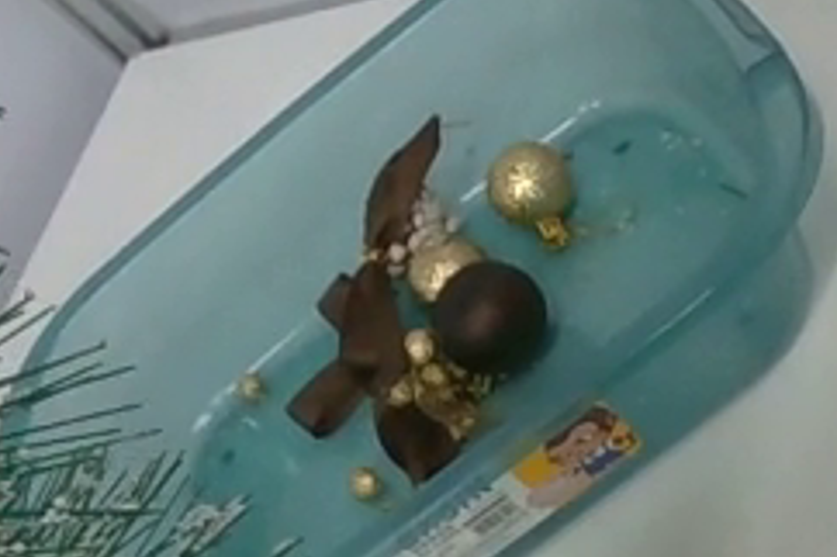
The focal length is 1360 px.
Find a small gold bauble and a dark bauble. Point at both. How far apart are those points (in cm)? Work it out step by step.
Small gold bauble: at (440, 261), depth ≈ 58.0 cm
Dark bauble: at (489, 320), depth ≈ 54.1 cm
Offset across the image ≈ 3.8 cm
Depth offset = 58.0 - 54.1 = 3.9 cm
Straight-line distance = √(offset across the image² + depth offset²) = √(3.8² + 3.9²) = 5.4 cm
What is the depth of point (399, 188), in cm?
59.6
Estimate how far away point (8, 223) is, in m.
0.860
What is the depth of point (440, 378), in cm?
55.0
